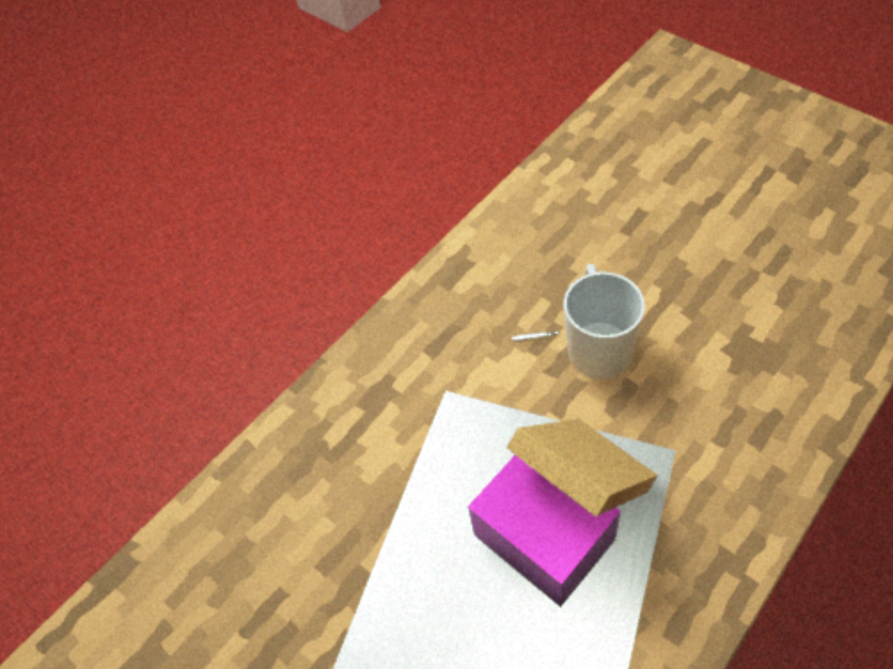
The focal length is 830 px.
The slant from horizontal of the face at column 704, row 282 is 0 degrees.
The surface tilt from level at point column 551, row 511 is 0 degrees.
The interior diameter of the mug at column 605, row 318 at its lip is 7.7 cm.
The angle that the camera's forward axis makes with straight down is 34 degrees.
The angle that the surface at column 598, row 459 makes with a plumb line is 38 degrees.
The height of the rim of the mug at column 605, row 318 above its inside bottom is 8.3 cm.
